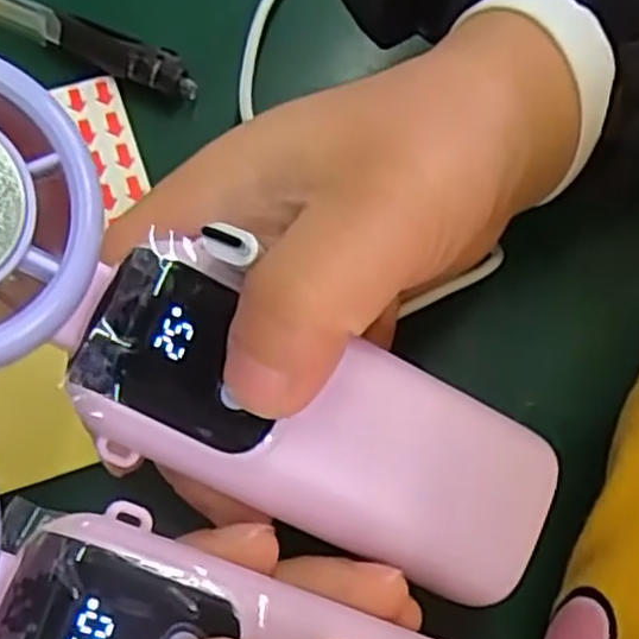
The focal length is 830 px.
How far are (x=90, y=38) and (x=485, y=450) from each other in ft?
0.594

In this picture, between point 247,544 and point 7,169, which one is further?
point 247,544

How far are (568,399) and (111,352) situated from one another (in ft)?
0.666

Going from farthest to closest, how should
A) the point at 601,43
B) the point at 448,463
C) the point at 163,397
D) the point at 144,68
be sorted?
1. the point at 144,68
2. the point at 601,43
3. the point at 448,463
4. the point at 163,397

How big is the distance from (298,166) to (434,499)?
0.249ft

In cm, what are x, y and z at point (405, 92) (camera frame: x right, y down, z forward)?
(1.8, -4.9, 18.5)

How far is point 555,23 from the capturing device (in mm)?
214

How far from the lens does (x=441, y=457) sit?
0.593ft

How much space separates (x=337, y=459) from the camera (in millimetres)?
174

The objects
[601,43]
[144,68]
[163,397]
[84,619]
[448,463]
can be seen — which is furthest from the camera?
[144,68]

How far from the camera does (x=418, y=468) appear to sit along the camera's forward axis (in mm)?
179

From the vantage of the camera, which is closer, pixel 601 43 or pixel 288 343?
pixel 288 343

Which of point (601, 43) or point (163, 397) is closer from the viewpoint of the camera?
point (163, 397)

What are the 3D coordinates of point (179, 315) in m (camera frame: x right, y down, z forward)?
(-0.027, -0.001, 0.159)

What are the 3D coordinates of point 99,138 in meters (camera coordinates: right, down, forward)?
(-0.070, -0.058, 0.263)

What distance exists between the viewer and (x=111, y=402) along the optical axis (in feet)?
0.501

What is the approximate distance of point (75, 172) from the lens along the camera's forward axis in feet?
0.464

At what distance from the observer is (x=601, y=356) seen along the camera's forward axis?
0.303 meters

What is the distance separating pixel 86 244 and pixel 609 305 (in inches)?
8.22

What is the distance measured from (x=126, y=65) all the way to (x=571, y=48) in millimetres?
135

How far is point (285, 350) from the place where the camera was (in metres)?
0.147

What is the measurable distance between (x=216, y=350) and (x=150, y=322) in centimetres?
1.4

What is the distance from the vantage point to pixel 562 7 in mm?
211
